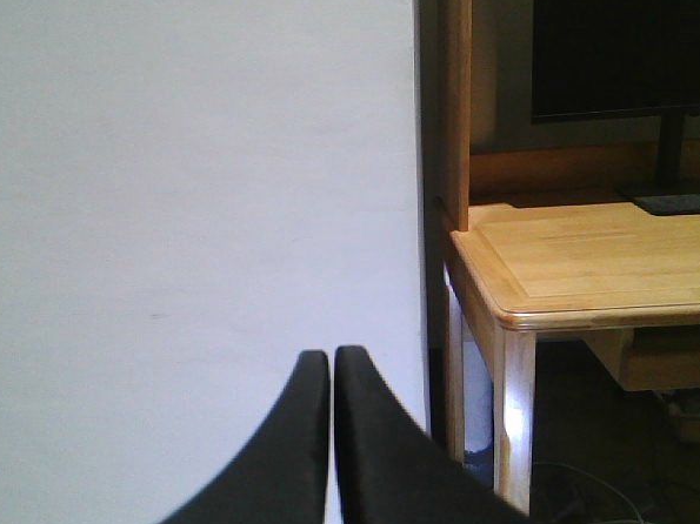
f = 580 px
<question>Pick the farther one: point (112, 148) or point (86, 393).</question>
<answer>point (86, 393)</answer>
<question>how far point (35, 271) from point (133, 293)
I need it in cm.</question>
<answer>about 16.0 centimeters</answer>
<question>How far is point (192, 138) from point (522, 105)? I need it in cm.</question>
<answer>about 61.7 centimeters</answer>
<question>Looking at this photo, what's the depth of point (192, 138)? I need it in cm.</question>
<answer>about 87.2 centimeters</answer>
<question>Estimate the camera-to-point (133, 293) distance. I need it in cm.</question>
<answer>about 96.1 centimeters</answer>
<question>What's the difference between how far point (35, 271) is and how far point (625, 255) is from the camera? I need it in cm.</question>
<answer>about 15.0 centimeters</answer>
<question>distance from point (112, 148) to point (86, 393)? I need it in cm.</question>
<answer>about 44.3 centimeters</answer>
